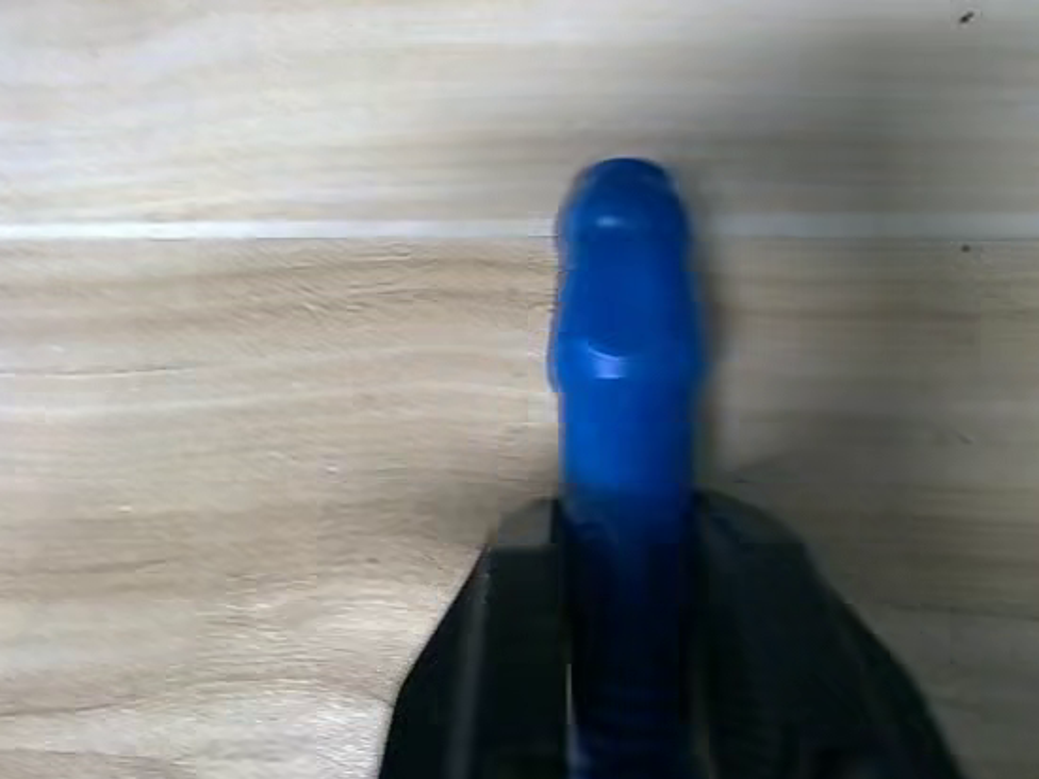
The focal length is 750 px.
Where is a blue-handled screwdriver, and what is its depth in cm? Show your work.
Position in the image: (625, 474)
Opposite edges: (562, 504), (692, 504)
Size in pixels = 692 - 562 = 130 px
Real size ≈ 1.6 cm
Depth = focal length * real size / size in pixels = 750 * 1.6 / 130 = 9.2 cm
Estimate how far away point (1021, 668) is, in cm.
9.6
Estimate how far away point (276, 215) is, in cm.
12.7
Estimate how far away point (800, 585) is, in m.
0.073
